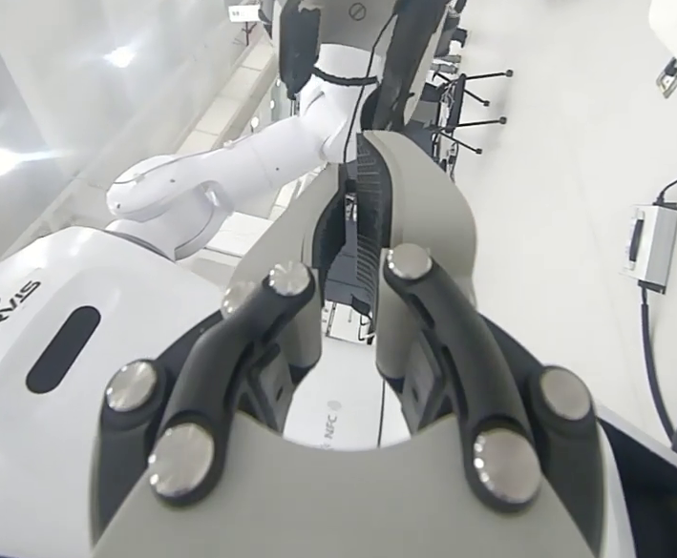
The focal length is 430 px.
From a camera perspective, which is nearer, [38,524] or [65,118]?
[38,524]

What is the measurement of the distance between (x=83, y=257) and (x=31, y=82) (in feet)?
17.84

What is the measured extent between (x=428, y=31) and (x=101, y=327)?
1.173 ft

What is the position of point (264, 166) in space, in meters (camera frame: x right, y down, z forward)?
(-0.098, -0.152, 0.546)

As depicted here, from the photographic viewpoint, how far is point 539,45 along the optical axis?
2.55m

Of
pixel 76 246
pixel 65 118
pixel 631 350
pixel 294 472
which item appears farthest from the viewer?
pixel 65 118

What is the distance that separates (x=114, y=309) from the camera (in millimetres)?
399

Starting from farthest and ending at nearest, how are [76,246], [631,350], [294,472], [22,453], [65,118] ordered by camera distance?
[65,118]
[631,350]
[76,246]
[22,453]
[294,472]

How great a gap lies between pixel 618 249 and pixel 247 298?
183.7 cm

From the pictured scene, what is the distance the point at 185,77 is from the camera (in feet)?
20.93

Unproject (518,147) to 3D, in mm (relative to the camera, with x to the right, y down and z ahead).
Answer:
(1222, -890, 2705)

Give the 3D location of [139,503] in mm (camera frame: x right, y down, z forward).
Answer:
(-24, 26, 63)

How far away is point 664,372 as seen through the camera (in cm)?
133.1

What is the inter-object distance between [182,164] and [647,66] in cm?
182.1

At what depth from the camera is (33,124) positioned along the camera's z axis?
4.59 m

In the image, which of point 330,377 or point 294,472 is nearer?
point 294,472

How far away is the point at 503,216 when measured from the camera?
2.83 meters

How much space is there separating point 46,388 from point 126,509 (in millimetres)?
355

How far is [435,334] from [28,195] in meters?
6.17

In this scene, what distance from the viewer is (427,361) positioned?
85mm

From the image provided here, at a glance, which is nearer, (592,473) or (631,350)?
(592,473)

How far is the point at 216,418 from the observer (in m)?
0.07

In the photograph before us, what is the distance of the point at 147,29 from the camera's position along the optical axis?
527.9 centimetres
